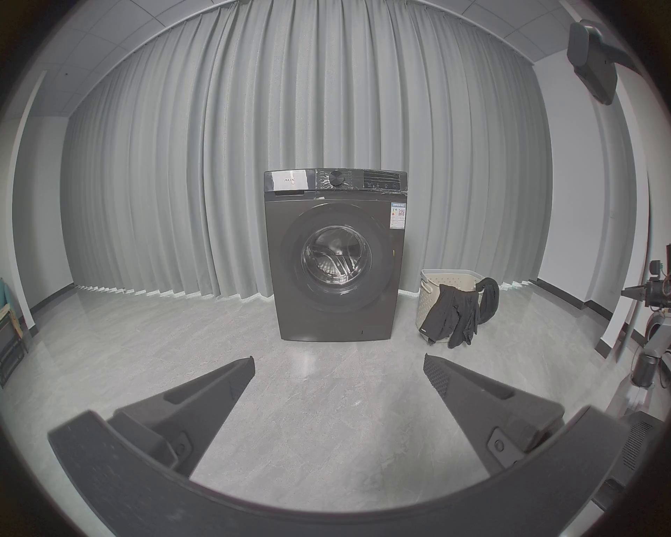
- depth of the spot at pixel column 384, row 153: 45.0 inches
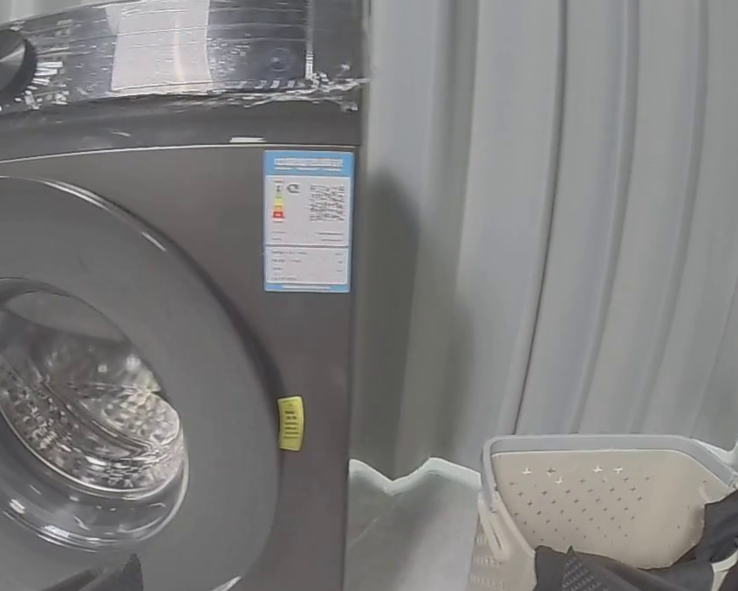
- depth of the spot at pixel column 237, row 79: 12.2 inches
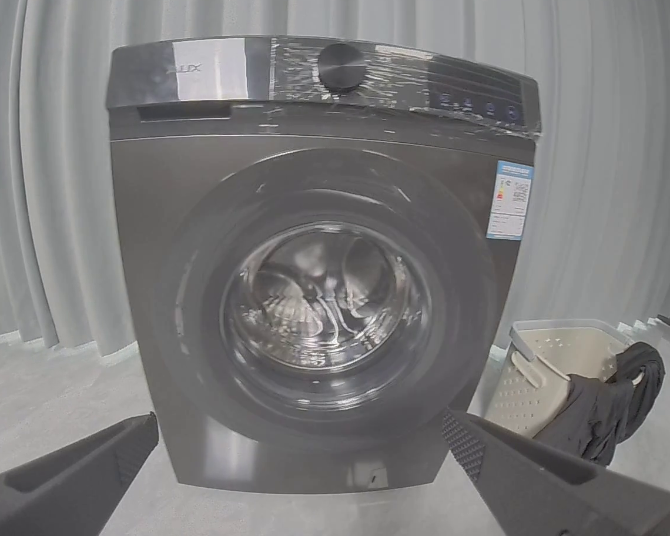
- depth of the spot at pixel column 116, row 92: 11.1 inches
